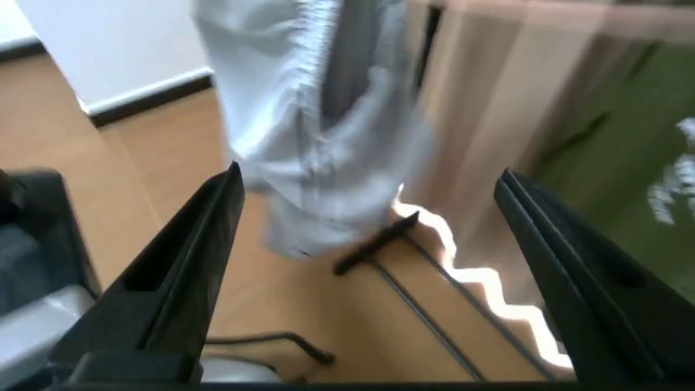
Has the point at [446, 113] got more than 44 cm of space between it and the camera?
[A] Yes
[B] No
A
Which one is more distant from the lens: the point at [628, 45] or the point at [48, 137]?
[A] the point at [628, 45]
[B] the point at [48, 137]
B
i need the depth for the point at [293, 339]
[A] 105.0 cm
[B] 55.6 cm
A
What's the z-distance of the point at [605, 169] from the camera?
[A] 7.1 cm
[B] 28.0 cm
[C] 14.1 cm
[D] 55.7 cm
D
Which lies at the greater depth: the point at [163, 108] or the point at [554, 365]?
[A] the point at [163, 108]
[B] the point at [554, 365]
A
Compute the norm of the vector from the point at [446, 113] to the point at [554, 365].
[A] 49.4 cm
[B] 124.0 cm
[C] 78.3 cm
C
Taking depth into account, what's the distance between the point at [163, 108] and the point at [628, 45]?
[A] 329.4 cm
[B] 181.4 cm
B
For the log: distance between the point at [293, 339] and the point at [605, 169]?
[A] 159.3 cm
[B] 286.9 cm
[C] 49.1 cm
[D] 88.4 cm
D
